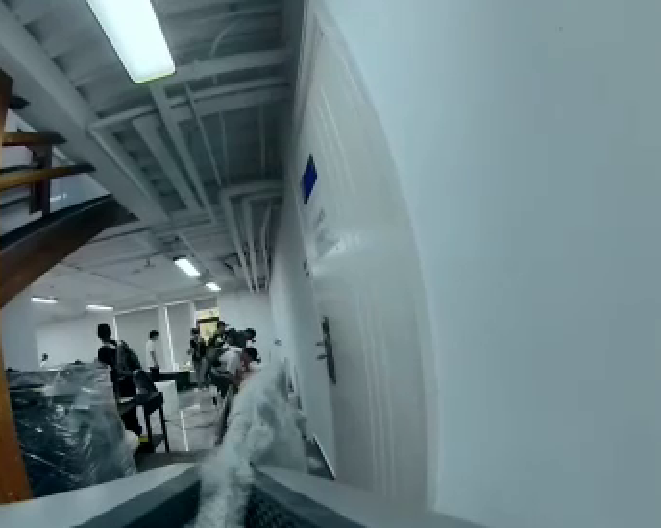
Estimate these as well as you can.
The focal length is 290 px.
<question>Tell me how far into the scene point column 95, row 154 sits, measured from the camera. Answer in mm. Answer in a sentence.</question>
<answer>The depth of point column 95, row 154 is 1337 mm.</answer>
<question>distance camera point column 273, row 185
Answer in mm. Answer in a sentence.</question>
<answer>From the lens, point column 273, row 185 is about 2220 mm away.</answer>
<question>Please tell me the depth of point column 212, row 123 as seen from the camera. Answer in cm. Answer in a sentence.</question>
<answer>From where the picture was taken, point column 212, row 123 is about 167.3 cm away.</answer>
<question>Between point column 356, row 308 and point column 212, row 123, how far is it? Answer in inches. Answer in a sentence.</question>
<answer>The real-world distance between point column 212, row 123 and point column 356, row 308 is approximately 57.2 in.</answer>
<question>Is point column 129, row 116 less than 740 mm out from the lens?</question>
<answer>no</answer>
